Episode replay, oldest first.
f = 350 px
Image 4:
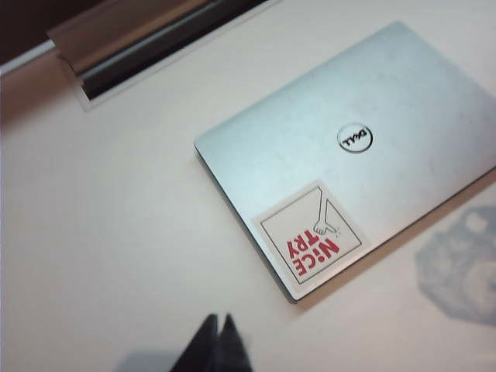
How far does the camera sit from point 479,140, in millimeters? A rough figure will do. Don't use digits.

Three hundred ninety-two millimetres

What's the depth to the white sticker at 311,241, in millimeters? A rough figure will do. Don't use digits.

Three hundred sixty-six millimetres

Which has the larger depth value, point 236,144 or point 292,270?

Point 236,144

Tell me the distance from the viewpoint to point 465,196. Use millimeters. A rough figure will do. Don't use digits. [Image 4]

Three hundred eighty-eight millimetres

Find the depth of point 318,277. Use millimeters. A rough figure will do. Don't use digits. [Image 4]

Three hundred fifty-one millimetres

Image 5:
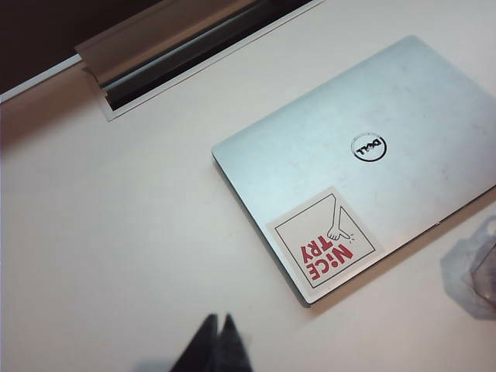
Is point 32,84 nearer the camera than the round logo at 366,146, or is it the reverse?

The round logo at 366,146

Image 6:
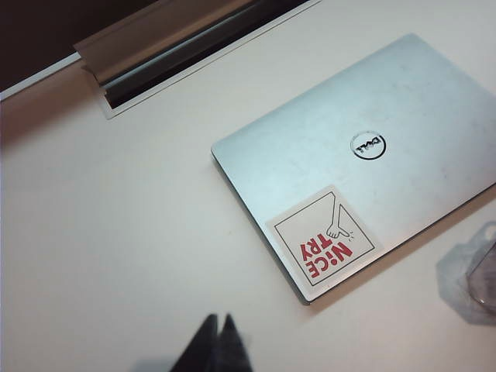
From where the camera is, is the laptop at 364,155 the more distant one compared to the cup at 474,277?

Yep

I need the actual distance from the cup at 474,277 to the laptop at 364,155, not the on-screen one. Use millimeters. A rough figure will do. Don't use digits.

One hundred sixty-nine millimetres

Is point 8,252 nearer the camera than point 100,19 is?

Yep

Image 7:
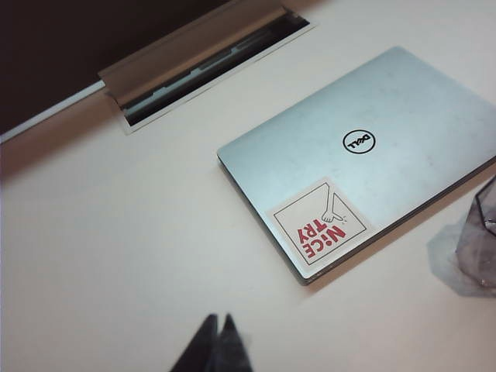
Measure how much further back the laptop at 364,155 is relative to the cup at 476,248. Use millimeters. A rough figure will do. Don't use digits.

Seventy-two millimetres

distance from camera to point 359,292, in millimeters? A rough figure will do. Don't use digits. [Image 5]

Three hundred sixty-seven millimetres

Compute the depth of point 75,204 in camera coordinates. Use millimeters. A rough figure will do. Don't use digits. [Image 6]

Four hundred sixty-seven millimetres

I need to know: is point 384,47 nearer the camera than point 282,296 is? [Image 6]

Nope

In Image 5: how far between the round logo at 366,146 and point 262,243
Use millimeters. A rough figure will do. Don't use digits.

One hundred sixty-nine millimetres

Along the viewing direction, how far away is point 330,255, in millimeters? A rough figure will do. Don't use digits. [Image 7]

Three hundred eighty-three millimetres

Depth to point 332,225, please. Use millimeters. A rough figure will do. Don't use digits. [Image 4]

Three hundred seventy-one millimetres

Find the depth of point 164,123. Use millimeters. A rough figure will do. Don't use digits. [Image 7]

Five hundred eighty-five millimetres

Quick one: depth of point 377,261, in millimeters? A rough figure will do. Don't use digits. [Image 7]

Three hundred eighty-nine millimetres

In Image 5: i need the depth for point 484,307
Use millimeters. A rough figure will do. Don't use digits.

Three hundred forty-five millimetres

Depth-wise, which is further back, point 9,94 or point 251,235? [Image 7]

Point 9,94

